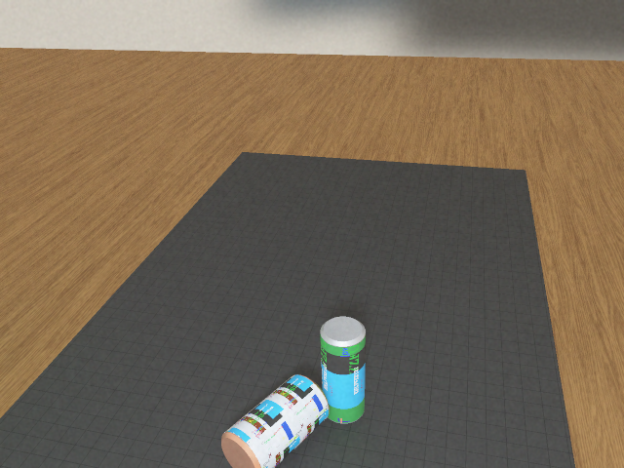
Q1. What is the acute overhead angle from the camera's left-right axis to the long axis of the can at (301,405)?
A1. About 49°

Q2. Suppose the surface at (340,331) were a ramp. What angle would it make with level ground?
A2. About 0°

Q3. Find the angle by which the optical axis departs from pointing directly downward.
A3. About 59°

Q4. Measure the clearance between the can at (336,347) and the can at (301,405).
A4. About 0.005 metres

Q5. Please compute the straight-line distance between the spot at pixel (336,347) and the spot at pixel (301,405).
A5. About 0.083 metres

